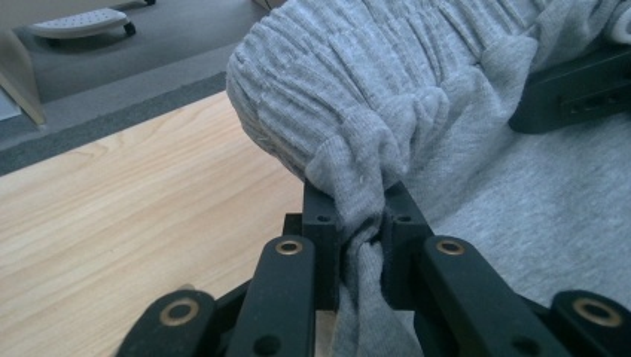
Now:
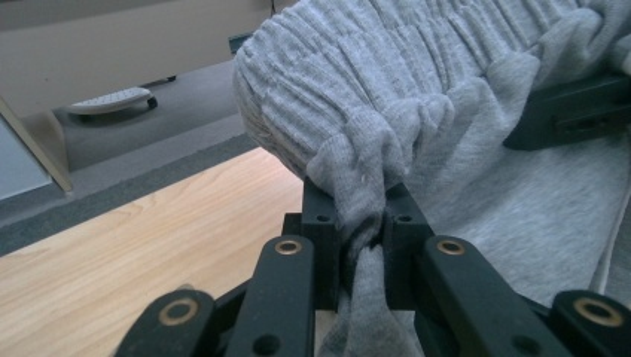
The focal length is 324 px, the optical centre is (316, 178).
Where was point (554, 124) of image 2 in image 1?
moved
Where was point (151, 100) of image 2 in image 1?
[128, 26]
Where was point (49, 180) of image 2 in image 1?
[18, 112]
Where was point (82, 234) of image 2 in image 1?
[35, 177]
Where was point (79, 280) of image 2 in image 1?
[32, 232]
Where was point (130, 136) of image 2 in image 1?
[106, 66]
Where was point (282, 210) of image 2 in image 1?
[271, 158]
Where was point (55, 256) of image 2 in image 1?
[2, 203]
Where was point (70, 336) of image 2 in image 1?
[21, 298]
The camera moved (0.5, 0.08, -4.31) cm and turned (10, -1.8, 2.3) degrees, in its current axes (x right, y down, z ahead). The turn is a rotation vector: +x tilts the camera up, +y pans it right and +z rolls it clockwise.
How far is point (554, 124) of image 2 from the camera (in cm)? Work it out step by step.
Match in image 1: it moved, so can't triangulate
Depth ≈ 13.3 cm
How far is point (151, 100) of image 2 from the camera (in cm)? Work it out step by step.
Match in image 1: (128, 26)
Lens distortion: small
Corrected for the turn = (128, 26) rotated by (-10, 1.8, -2.3) degrees = (148, 99)
Disparity in x = 148 − 151 = -3 px, too small to triangulate
Depth ≈ 172.0 cm
